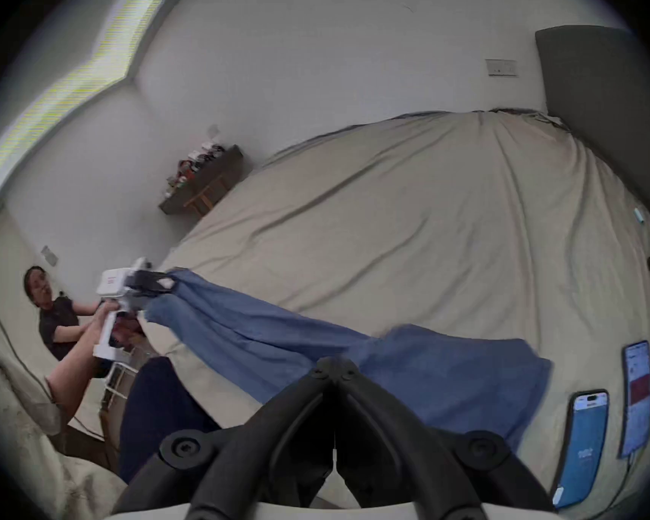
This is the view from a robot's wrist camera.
Pixel 472,324 — depth in metres? Roughly is fine. Around 0.22 m.
Give me the depth of pixel 240,158. In metres, please. Roughly is fine. Around 1.69 m.
Relative to pixel 353,391, how far back does pixel 448,375 sit in metres? Roughly is fine. Around 0.12 m.
Need to know if pixel 316,87 is further from the camera than pixel 272,112. No.
How far apart are pixel 331,90 and pixel 272,112 in real space, point to point in metres? Roughly is fine. Around 0.49 m.
